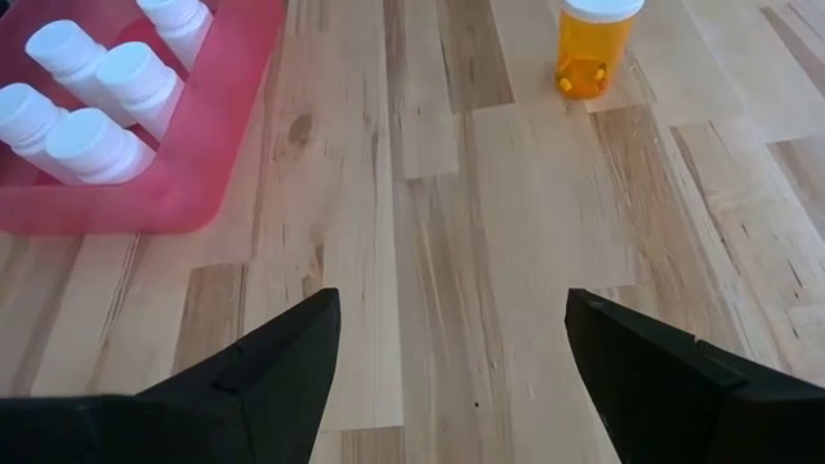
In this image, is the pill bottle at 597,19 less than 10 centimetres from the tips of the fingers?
no

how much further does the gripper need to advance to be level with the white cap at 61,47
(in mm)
204 millimetres forward.

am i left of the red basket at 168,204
no

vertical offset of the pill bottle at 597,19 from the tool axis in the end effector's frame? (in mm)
The up/down offset of the pill bottle at 597,19 from the tool axis, in the gripper's frame, is 85 millimetres up.

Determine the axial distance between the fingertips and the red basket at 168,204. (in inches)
Still 6 inches.

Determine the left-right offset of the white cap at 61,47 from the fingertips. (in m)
Roughly 0.25 metres to the left for the white cap at 61,47.

